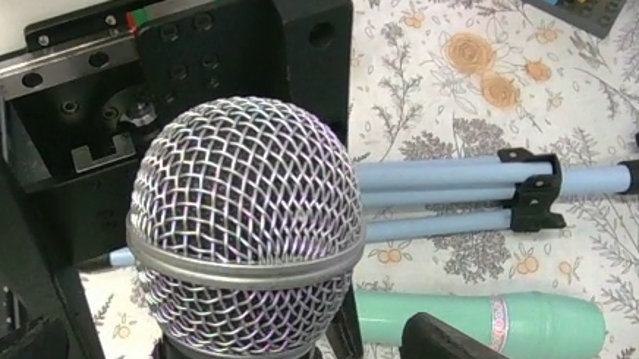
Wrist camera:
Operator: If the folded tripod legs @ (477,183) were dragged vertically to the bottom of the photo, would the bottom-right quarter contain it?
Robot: yes
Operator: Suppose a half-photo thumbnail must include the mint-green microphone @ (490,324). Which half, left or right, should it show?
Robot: right
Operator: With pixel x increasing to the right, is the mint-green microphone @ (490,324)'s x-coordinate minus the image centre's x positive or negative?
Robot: positive
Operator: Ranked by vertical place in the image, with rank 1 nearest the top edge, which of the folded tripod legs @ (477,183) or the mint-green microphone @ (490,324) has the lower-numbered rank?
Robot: the folded tripod legs
